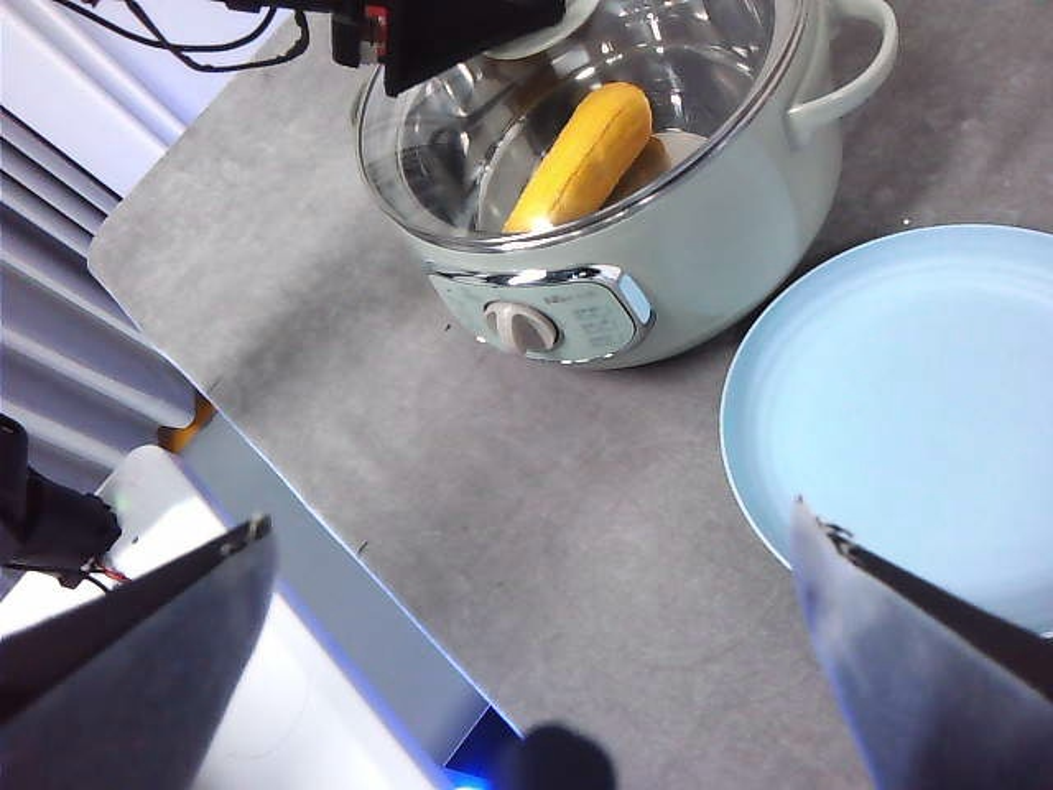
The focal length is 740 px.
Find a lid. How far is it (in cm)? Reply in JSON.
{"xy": [451, 148], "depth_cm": 44.4}
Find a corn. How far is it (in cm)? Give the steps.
Location: (604, 135)
Edges: (553, 146), (613, 187)
Apparent size = √((613 − 553)² + (187 − 146)²) = 73 px
Actual size ≈ 4.0 cm
Depth = focal length × actual size ÷ apparent size = 740 × 4.0 ÷ 73 = 40.5 cm
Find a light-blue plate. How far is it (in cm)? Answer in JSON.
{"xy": [890, 385], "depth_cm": 36.8}
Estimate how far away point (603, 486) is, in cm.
41.6
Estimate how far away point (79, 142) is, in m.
1.304
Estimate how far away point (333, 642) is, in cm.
47.6
